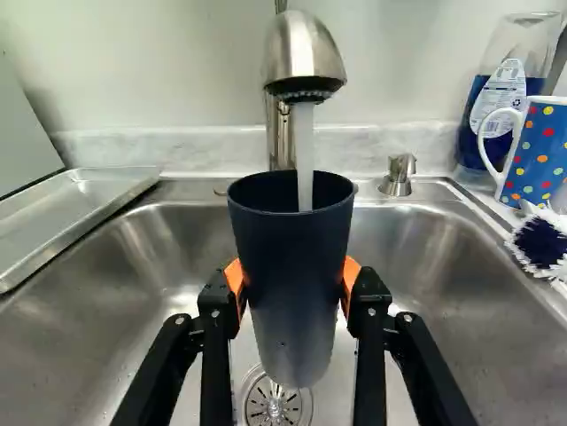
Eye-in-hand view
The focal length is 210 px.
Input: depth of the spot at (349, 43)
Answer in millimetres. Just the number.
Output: 348
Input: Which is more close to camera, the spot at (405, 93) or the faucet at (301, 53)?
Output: faucet at (301, 53)
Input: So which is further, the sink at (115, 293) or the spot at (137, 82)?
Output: spot at (137, 82)
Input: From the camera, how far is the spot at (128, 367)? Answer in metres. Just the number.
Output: 0.325
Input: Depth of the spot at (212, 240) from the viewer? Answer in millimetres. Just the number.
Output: 395
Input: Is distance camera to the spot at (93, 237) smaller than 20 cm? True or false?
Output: false
